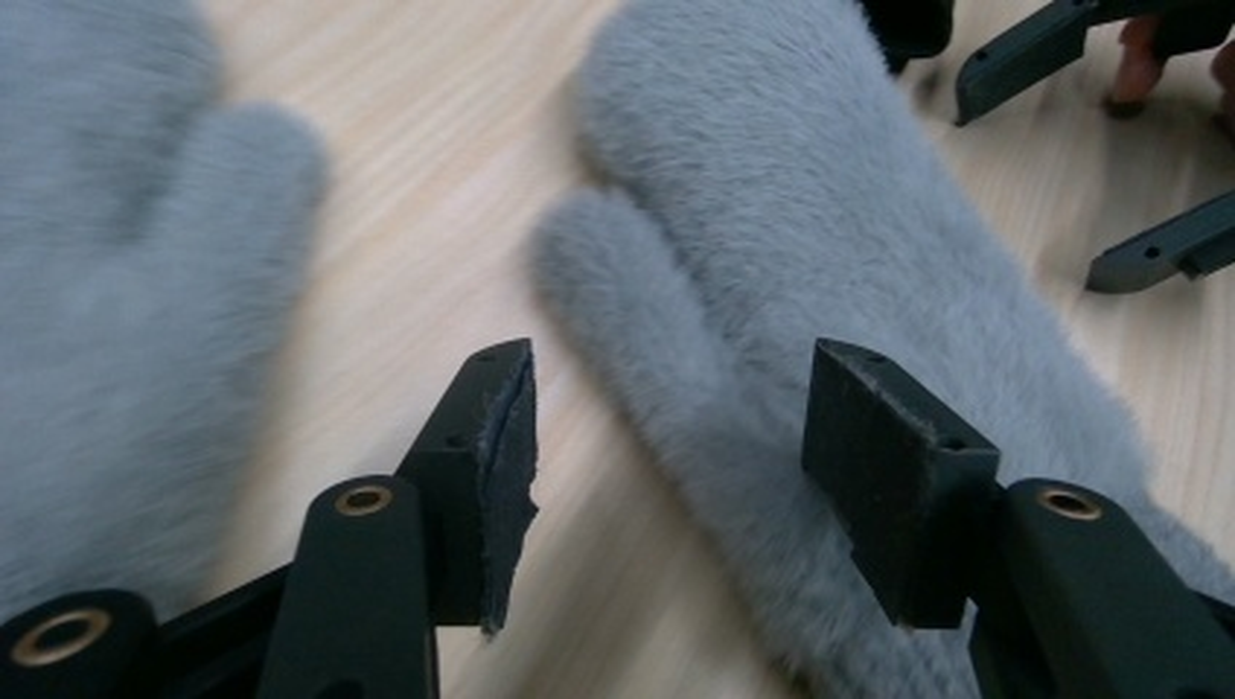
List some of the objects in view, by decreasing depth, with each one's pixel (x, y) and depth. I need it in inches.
- gray fuzzy mitten: [776, 193]; 6.1 in
- gray fuzzy mitten: [155, 234]; 5.0 in

